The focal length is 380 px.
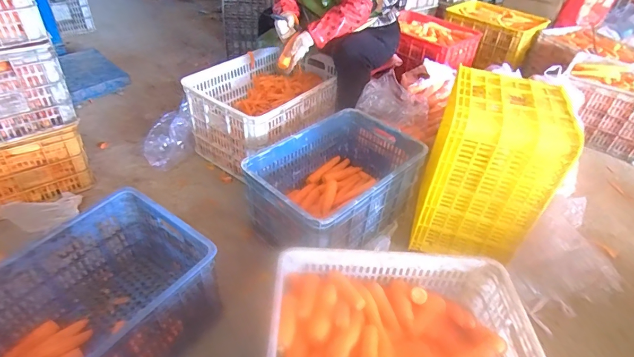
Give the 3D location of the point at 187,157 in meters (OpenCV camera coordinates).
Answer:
(-0.542, -0.087, 1.561)

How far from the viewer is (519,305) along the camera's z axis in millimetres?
828

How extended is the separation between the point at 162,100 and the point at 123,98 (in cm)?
19.9

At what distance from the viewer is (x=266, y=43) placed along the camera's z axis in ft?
5.745

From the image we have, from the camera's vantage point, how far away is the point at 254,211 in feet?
4.113

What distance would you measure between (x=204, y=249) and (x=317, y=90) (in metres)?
0.837

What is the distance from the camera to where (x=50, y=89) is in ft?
3.976

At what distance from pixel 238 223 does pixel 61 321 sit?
1.863 feet

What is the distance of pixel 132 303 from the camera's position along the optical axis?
106.6 cm

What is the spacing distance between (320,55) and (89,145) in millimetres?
1124

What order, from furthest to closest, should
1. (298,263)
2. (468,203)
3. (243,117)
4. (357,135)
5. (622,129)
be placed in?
(622,129) > (357,135) > (243,117) > (468,203) > (298,263)

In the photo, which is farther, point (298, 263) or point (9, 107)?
point (9, 107)

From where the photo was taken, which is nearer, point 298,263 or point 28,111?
point 298,263

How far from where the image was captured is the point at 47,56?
3.807 ft

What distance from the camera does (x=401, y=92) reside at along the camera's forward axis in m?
1.579

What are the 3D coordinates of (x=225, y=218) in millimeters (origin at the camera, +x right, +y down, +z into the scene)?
(-335, 146, 1367)

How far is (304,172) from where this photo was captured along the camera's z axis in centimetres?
142.8

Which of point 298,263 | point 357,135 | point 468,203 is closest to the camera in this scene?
point 298,263

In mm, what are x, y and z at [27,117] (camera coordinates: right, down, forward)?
(-926, -195, 1196)

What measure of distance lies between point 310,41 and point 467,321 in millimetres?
1147

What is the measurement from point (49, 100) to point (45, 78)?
0.073 metres

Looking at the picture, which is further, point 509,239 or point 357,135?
point 357,135

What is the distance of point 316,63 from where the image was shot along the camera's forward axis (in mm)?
1806
